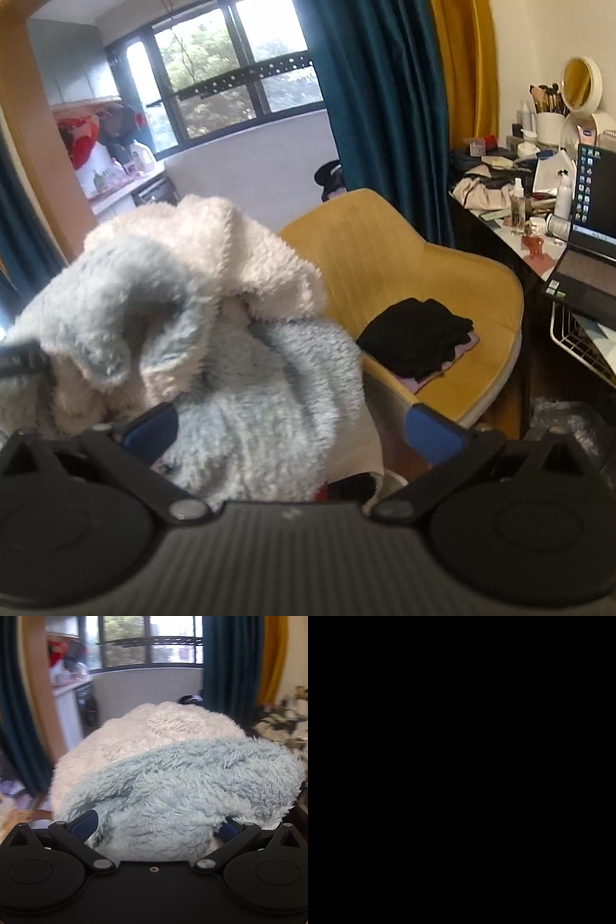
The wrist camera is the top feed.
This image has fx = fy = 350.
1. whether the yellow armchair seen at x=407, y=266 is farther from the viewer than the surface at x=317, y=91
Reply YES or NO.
NO.
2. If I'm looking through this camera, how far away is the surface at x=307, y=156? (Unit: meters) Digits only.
2.631
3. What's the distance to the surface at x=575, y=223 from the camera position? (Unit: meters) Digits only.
0.604
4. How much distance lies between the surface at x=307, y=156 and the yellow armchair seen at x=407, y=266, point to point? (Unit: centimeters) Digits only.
195.9
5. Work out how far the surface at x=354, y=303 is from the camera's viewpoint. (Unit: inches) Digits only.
38.1
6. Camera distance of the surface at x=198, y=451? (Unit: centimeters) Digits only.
24.8
